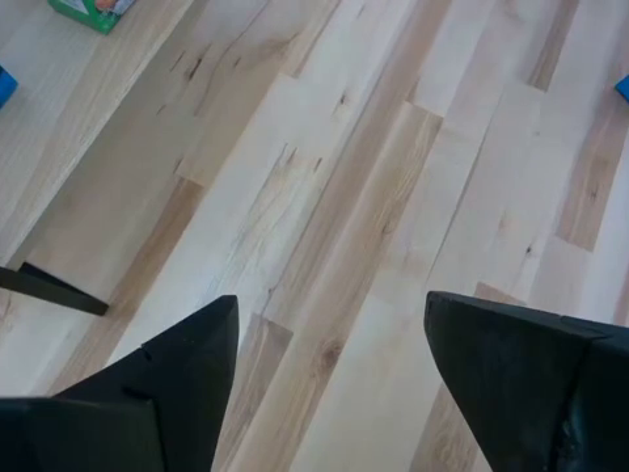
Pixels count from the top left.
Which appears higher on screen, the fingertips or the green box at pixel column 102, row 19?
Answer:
the green box at pixel column 102, row 19
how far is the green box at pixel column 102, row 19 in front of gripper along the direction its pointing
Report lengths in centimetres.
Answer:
around 19.4 cm
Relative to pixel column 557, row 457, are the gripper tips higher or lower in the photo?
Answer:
higher
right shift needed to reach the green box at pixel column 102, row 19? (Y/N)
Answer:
N
